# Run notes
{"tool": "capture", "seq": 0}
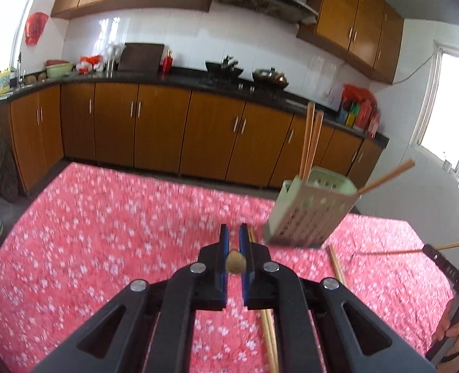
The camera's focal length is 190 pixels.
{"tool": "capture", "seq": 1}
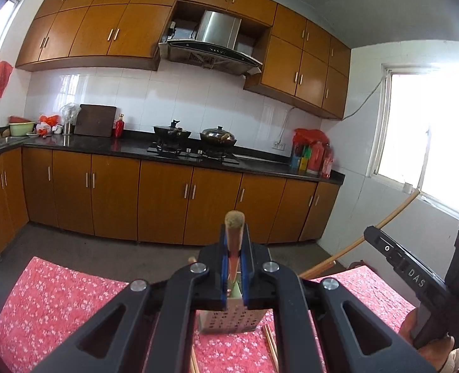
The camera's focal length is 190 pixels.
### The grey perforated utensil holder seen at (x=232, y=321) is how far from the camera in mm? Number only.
316

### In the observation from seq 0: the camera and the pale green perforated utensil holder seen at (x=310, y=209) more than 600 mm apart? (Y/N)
N

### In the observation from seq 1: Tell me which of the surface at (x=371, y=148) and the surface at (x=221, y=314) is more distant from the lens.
surface at (x=371, y=148)

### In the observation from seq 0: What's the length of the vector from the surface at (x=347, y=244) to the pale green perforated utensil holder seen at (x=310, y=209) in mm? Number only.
206

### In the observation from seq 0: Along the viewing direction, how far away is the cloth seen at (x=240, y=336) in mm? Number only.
189

